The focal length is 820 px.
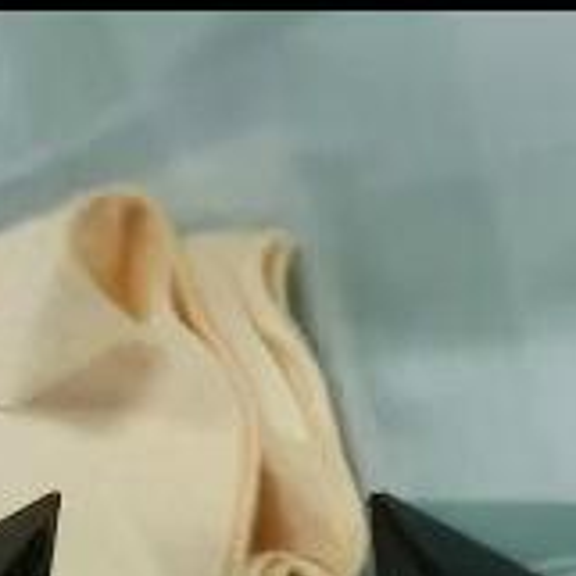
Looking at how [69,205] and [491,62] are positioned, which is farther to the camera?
[69,205]

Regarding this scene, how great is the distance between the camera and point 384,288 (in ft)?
0.632

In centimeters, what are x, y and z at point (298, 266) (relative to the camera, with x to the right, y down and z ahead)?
(0.3, -0.5, 20.3)

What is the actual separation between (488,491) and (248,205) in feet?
0.297

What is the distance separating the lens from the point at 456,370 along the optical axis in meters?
0.191

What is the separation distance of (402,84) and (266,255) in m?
0.054

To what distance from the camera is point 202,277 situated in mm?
212

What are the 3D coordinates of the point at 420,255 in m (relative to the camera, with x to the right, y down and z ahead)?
(0.029, -0.007, 0.185)

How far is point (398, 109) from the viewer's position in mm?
174

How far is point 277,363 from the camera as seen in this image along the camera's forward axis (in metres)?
0.210

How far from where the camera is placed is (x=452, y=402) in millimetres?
195

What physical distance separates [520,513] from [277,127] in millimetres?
107

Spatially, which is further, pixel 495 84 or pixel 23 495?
pixel 23 495

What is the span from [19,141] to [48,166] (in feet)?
0.039

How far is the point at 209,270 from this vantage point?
212 mm

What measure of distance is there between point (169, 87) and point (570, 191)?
0.311ft

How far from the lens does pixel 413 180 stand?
0.585 feet

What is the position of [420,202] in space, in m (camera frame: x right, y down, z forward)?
(0.028, -0.018, 0.180)

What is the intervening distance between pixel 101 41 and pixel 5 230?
79 mm

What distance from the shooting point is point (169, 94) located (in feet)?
0.661
